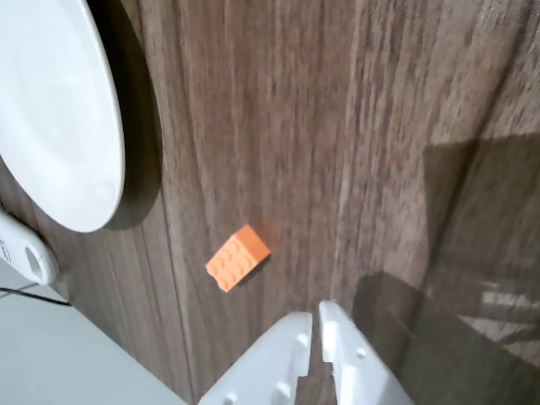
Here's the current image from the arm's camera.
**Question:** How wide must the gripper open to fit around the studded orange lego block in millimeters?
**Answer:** The studded orange lego block: about 17 mm.

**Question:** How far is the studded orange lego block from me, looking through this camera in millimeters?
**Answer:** 145 mm from the camera.

